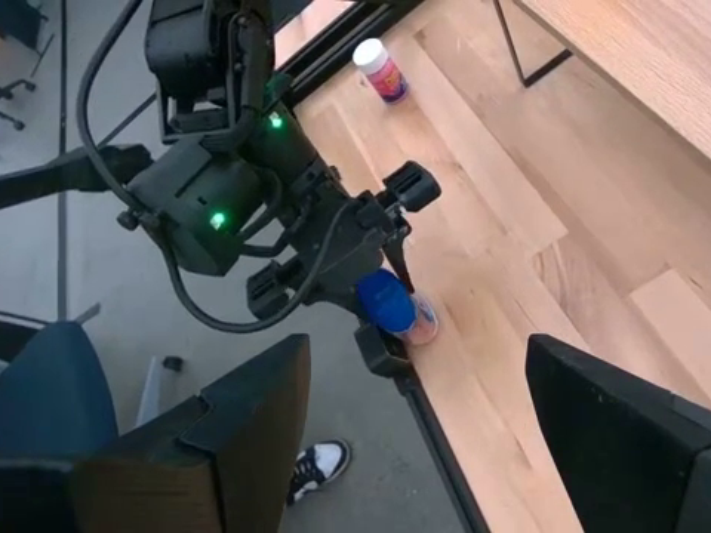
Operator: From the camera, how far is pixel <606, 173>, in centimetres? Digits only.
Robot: 44.4
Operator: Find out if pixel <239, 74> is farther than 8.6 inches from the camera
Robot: Yes
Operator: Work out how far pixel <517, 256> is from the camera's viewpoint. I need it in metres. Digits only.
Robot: 0.461
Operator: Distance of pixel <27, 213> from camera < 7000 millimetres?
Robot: Yes
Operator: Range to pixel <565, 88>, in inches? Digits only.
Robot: 19.6
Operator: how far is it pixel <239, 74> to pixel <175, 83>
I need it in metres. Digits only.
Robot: 0.046
